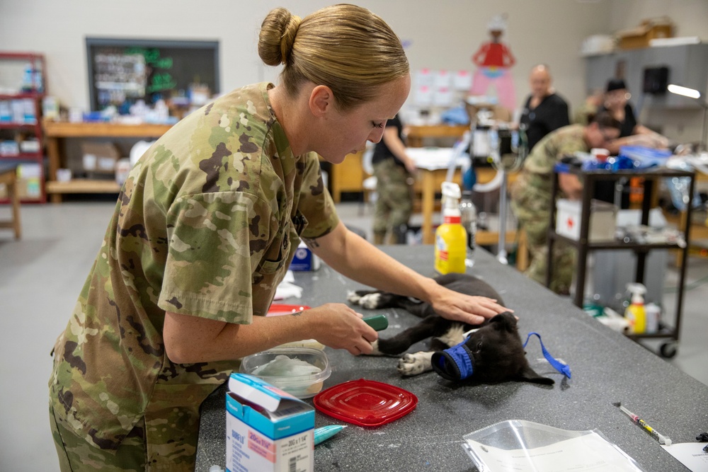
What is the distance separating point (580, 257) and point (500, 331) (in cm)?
184

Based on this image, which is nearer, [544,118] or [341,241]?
[341,241]

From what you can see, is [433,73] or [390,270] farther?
[433,73]

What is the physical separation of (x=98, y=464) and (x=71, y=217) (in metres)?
5.67

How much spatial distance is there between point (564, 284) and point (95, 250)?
355 cm

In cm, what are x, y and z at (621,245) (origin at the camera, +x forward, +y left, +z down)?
(290, -127, 5)

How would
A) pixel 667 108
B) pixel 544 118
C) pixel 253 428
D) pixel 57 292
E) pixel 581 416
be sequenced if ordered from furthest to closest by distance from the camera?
pixel 667 108 → pixel 544 118 → pixel 57 292 → pixel 581 416 → pixel 253 428

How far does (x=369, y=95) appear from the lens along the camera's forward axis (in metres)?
0.96

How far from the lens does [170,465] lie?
3.49 feet

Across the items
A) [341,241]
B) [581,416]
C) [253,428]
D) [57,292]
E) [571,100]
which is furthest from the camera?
[571,100]

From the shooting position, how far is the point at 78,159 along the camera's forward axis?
24.3 feet

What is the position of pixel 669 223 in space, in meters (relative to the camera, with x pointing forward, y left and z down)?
(5.40, -2.78, -0.11)

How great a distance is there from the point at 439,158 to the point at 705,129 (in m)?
3.21

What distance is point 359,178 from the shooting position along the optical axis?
7109mm

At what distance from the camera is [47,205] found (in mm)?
6895

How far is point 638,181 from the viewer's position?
446 centimetres

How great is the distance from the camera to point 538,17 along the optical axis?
7777 millimetres

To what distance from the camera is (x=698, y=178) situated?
170 inches

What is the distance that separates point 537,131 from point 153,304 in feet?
13.5

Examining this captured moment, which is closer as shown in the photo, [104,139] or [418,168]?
[418,168]

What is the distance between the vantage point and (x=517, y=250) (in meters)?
4.43

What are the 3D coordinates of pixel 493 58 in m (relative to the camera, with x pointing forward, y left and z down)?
(7.20, -1.64, -2.09)

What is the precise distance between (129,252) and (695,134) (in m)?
6.61
